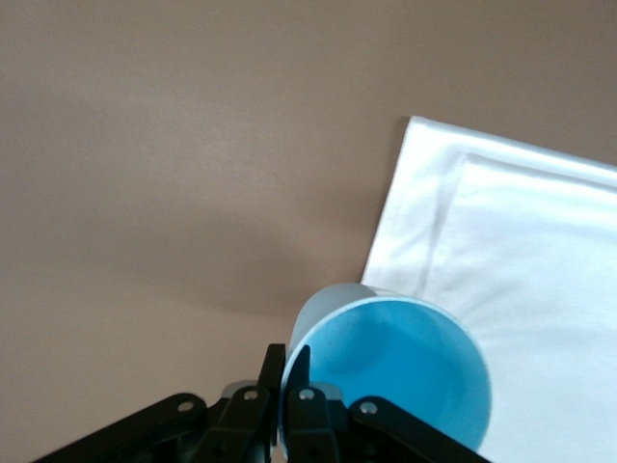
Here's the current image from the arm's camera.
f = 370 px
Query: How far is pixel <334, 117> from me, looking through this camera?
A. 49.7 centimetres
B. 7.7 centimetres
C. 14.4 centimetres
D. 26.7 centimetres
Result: D
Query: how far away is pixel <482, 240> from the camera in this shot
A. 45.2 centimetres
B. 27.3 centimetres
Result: B
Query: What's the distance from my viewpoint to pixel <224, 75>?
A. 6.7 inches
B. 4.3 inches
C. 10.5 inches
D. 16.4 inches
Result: C
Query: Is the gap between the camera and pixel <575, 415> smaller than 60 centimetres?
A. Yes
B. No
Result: A
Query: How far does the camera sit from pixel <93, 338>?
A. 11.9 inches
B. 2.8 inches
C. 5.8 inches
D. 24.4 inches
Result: A
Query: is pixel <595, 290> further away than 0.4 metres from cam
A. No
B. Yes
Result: A
